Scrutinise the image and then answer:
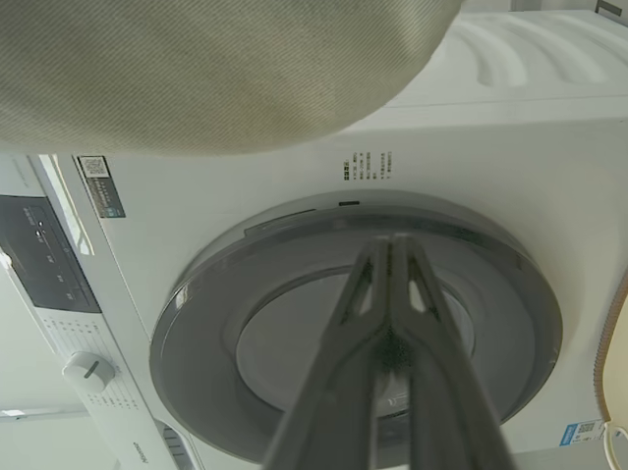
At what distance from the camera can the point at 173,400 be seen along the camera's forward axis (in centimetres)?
59.5

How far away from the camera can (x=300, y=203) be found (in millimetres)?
479

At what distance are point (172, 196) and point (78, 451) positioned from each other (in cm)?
136.6

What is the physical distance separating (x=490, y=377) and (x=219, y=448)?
36.3 centimetres

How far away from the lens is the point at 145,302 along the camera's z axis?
546mm

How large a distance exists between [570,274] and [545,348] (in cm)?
9.5

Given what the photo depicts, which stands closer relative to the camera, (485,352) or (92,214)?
(92,214)

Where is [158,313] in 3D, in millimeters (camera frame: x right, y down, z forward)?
(-161, 82, 558)

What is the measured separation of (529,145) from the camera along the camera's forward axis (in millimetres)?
428

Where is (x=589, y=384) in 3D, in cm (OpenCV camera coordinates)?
(40.1, 22.2, 67.0)

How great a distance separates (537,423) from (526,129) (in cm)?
52.2

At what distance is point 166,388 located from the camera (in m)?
0.576

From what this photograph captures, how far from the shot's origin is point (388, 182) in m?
0.456

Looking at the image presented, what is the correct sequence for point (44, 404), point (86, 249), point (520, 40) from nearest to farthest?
point (86, 249)
point (520, 40)
point (44, 404)

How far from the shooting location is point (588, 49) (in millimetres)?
566

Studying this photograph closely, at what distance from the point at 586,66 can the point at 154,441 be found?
2.376 ft

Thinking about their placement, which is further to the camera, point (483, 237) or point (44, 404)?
point (44, 404)

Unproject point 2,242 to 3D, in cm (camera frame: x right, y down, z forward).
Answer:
(-28.6, 0.5, 50.0)

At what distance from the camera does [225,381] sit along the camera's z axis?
629 millimetres

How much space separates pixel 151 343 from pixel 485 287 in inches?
14.09

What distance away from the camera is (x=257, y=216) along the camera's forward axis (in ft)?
1.608

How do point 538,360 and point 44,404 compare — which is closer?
point 538,360

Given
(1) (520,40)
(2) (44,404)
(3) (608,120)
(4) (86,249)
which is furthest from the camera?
(2) (44,404)
